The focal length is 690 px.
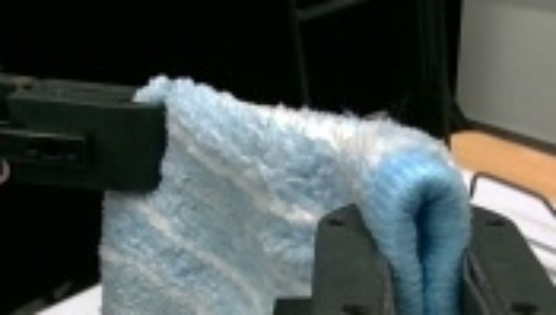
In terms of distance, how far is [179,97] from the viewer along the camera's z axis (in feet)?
0.609

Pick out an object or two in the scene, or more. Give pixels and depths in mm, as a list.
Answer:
- towel (204, 265): 172 mm

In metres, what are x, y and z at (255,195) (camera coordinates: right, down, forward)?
(-0.004, 0.008, 0.149)

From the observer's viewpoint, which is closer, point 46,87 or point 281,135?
point 281,135

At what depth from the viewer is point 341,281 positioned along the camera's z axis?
84mm

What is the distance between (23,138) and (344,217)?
0.107 meters

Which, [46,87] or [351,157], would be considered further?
[46,87]

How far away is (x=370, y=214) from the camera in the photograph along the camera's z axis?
9.9cm

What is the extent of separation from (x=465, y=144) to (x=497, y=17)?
1.177 metres

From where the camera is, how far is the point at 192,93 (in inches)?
7.27

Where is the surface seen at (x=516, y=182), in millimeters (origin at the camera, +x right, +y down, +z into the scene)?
(206, 22, 577)

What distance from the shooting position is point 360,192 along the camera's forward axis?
107 mm

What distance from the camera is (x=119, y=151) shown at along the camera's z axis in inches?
7.33

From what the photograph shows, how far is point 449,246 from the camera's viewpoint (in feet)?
0.302

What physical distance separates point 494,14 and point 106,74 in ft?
3.143

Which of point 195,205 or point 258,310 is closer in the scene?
point 258,310

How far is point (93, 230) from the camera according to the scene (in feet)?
5.128

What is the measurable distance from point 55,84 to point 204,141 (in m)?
0.059
